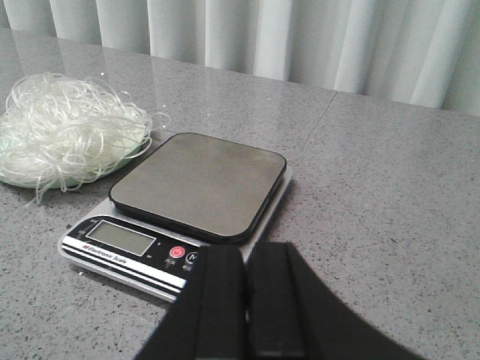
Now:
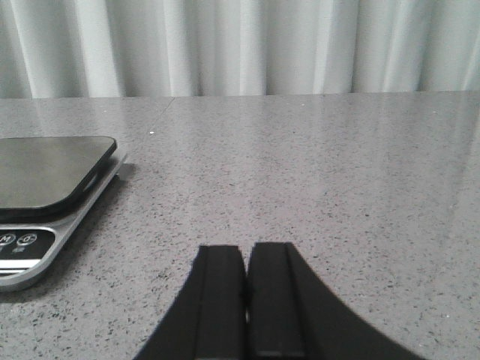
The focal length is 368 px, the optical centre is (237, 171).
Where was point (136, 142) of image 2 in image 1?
[297, 150]
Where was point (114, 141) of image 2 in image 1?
[285, 161]
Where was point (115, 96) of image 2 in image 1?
[277, 78]
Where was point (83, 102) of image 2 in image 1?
[249, 81]
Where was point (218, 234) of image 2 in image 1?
[376, 305]
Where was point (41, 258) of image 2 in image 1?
hidden
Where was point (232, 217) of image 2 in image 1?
[392, 286]
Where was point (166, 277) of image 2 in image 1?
hidden
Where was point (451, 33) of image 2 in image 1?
out of view
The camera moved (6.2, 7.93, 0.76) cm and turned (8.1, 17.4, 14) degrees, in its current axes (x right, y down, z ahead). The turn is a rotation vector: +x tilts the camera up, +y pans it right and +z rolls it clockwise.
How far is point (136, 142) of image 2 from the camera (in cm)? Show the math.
In image 1: (297, 150)
Lens distortion: small
Without the rotation = (297, 150) rotated by (-8.1, -17.4, -14) degrees = (185, 202)
Parallax in y = 202 - 142 = 60 px
Pixels from centre = 202 - 171 = 31 px
Depth = (focal length * move down - pixels from centre * move ahead) / parallax = (368 * 7.93 - 31 * 0.76) / 60 = (2918.24 - 23.56) / 60 = 2894.68 / 60 = 48.2 cm
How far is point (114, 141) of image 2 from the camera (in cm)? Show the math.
In image 1: (285, 161)
Lens distortion: small
Without the rotation = (285, 161) rotated by (-8.1, -17.4, -14) degrees = (176, 216)
Parallax in y = 216 - 141 = 75 px
Pixels from centre = 216 - 171 = 45 px
Depth = (focal length * move down - pixels from centre * move ahead) / parallax = (368 * 7.93 - 45 * 0.76) / 75 = (2918.24 - 34.2) / 75 = 2884.04 / 75 = 38.5 cm
